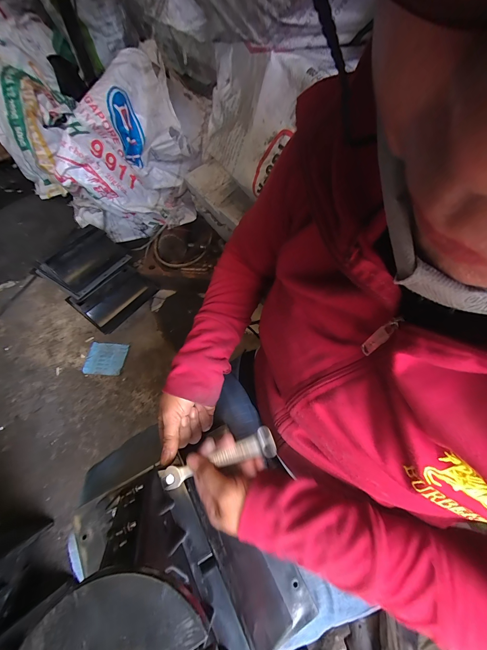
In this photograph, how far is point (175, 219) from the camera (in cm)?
99.2

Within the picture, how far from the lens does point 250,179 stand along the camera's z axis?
1.783 feet

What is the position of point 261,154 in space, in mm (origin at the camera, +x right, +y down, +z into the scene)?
(37, -341, 514)

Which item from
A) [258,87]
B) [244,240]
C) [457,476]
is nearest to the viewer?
[457,476]

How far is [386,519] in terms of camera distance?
248 mm

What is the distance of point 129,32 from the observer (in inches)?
44.89

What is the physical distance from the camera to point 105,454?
78.4 cm

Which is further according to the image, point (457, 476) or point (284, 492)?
point (284, 492)

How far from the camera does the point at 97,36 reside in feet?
3.733

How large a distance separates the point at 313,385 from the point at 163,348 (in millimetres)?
808

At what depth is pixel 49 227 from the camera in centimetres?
126.7

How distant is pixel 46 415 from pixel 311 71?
3.647 ft

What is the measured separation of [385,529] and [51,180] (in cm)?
176.8

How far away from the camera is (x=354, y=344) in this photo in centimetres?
21.2

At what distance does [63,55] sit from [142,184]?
3.931 feet

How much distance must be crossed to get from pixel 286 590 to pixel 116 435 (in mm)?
675

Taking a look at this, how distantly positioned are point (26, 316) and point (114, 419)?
0.587m

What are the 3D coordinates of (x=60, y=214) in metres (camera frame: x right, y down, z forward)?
(-0.878, -0.531, 1.235)

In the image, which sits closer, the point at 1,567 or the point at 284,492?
the point at 284,492

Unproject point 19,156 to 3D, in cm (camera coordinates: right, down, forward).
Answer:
(-111.3, -83.5, 127.9)

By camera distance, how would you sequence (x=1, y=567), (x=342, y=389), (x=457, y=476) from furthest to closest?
(x=1, y=567) > (x=342, y=389) > (x=457, y=476)

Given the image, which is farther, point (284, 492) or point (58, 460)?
point (58, 460)

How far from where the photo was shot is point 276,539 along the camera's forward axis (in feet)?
0.771
